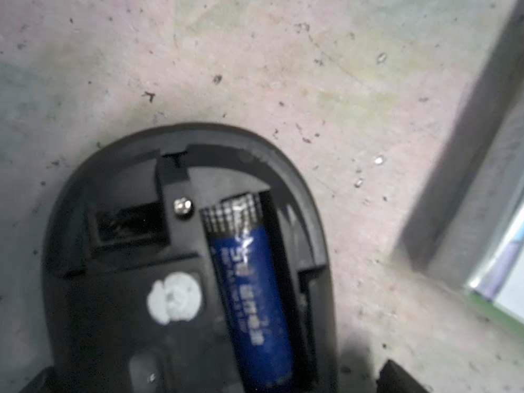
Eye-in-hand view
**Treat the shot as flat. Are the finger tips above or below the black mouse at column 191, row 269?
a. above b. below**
b

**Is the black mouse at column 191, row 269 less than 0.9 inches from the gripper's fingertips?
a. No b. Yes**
a

